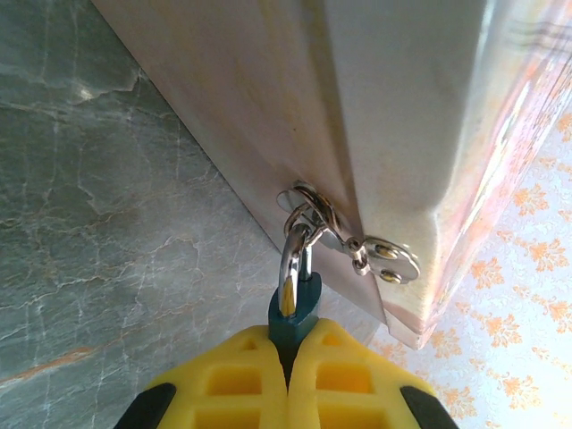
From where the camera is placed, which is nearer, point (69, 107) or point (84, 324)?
point (69, 107)

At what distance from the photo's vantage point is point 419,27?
3.8cm

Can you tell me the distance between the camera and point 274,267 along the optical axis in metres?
0.205

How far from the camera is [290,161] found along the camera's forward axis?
8.0 cm

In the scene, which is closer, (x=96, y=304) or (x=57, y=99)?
(x=57, y=99)

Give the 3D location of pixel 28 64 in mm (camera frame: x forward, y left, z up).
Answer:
(75, 55, 33)

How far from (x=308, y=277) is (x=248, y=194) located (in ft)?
0.180

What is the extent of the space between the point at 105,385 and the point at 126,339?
0.88 inches

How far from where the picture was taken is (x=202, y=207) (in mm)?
136

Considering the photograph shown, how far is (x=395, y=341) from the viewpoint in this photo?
2.133ft

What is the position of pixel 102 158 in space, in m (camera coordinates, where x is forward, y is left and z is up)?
(0.097, 0.050, 0.016)

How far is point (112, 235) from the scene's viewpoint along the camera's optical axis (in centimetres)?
11.1

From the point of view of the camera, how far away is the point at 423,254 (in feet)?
0.245

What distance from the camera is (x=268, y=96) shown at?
65 mm

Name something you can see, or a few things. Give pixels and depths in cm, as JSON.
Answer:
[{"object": "pink box", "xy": [402, 107], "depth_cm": 4.7}]

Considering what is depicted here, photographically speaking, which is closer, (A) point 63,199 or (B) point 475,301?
(A) point 63,199

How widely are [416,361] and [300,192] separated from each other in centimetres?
65.2
